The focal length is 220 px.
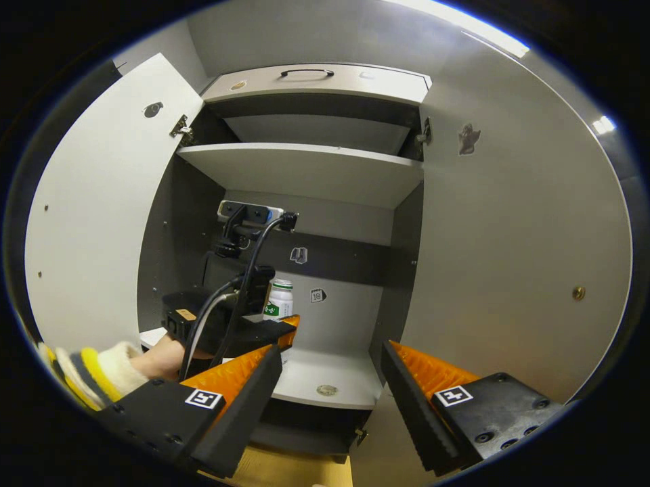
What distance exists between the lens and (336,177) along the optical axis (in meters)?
0.411

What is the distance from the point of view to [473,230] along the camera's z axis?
15.6 cm

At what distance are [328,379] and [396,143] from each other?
2.049ft

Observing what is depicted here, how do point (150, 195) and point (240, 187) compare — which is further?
point (240, 187)

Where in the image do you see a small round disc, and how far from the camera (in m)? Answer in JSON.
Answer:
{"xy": [326, 389], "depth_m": 0.295}

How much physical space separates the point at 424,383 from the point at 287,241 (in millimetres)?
480

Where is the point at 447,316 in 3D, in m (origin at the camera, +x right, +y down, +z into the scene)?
(0.115, 0.077, 0.169)

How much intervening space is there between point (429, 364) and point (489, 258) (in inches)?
3.83

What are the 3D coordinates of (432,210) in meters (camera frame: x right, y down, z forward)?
(0.141, -0.049, 0.256)

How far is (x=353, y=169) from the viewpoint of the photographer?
36.3cm

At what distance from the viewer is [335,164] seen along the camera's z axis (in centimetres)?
35.6

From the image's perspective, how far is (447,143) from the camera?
21.1 centimetres

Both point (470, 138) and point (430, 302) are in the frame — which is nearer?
point (470, 138)

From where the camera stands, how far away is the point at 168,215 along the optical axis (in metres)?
0.367

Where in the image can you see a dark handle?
(307, 71)

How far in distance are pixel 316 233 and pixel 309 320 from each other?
0.242 m

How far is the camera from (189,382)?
0.073m

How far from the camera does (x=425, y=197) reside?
0.946 ft

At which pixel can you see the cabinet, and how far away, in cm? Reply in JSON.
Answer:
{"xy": [305, 169], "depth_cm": 39.5}

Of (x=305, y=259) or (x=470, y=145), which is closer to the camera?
(x=470, y=145)
